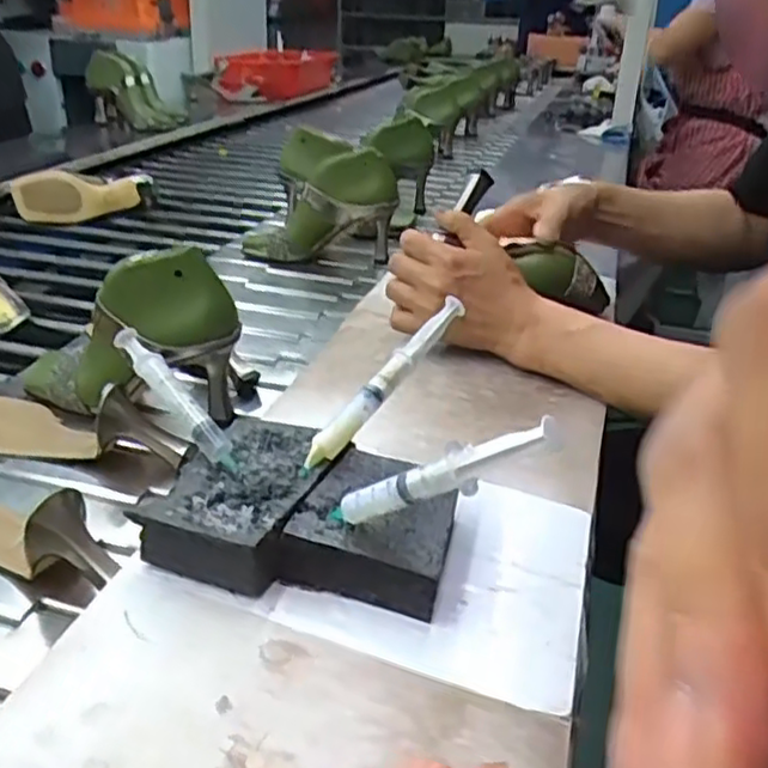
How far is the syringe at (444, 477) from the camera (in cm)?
39.6
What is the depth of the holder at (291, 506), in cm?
47.0
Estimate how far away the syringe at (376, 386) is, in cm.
50.3
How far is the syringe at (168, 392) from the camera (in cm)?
49.8
